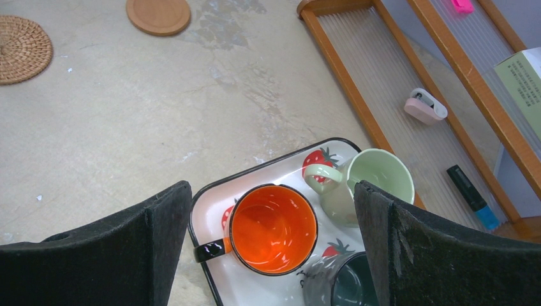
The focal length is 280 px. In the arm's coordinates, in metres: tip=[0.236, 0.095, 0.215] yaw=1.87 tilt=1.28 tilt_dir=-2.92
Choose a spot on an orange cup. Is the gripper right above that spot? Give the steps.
Orange cup: at (271, 223)
Spot straight below the gripper: (232, 229)
Gap right in the image: about 0.047 m
Gap up in the image: about 0.009 m
Image right, in the arm's axes = (cos(yaw), sin(yaw)) = (cos(1.87), sin(1.87)) = (-0.295, 0.956)
Image up, in the arm's axes = (-sin(yaw), cos(yaw)) = (-0.956, -0.295)
Move = gap right * image right + gap up * image up = 0.047 * (-0.295, 0.956) + 0.009 * (-0.956, -0.295) = (-0.022, 0.042) m
New position = tip + move = (0.236, 0.095) + (-0.022, 0.042) = (0.214, 0.137) m
Distance to move = sqrt((-0.022)^2 + 0.042^2) = 0.047 m
Lined up (within 0.02 m)? 0.047 >= 0.02, so no
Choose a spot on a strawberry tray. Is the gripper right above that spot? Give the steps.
Strawberry tray: at (241, 287)
Spot straight below the gripper: (232, 229)
Gap right in the image: about 0.014 m
Gap up in the image: about -0.063 m
Image right, in the arm's axes = (cos(yaw), sin(yaw)) = (cos(1.87), sin(1.87)) = (-0.295, 0.956)
Image up, in the arm's axes = (-sin(yaw), cos(yaw)) = (-0.956, -0.295)
Move = gap right * image right + gap up * image up = 0.014 * (-0.295, 0.956) + (-0.063) * (-0.956, -0.295) = (0.056, 0.032) m
New position = tip + move = (0.236, 0.095) + (0.056, 0.032) = (0.292, 0.127) m
Distance to move = sqrt(0.056^2 + 0.032^2) = 0.064 m
Lined up (within 0.02 m)? 0.064 >= 0.02, so no
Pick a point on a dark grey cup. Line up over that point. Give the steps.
Dark grey cup: at (335, 280)
Spot straight below the gripper: (232, 229)
Gap right in the image: about 0.093 m
Gap up in the image: about -0.054 m
Image right, in the arm's axes = (cos(yaw), sin(yaw)) = (cos(1.87), sin(1.87)) = (-0.295, 0.956)
Image up, in the arm's axes = (-sin(yaw), cos(yaw)) = (-0.956, -0.295)
Move = gap right * image right + gap up * image up = 0.093 * (-0.295, 0.956) + (-0.054) * (-0.956, -0.295) = (0.024, 0.105) m
New position = tip + move = (0.236, 0.095) + (0.024, 0.105) = (0.260, 0.200) m
Distance to move = sqrt(0.024^2 + 0.105^2) = 0.108 m
Lined up before the move (within 0.02 m)? 0.108 >= 0.02, so no
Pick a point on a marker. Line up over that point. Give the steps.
Marker: at (470, 194)
Spot straight below the gripper: (232, 229)
Gap right in the image: about 0.358 m
Gap up in the image: about 0.060 m
Image right, in the arm's axes = (cos(yaw), sin(yaw)) = (cos(1.87), sin(1.87)) = (-0.295, 0.956)
Image up, in the arm's axes = (-sin(yaw), cos(yaw)) = (-0.956, -0.295)
Move = gap right * image right + gap up * image up = 0.358 * (-0.295, 0.956) + 0.060 * (-0.956, -0.295) = (-0.163, 0.325) m
New position = tip + move = (0.236, 0.095) + (-0.163, 0.325) = (0.073, 0.420) m
Distance to move = sqrt((-0.163)^2 + 0.325^2) = 0.364 m
Lined up before the move (within 0.02 m)? 0.364 >= 0.02, so no
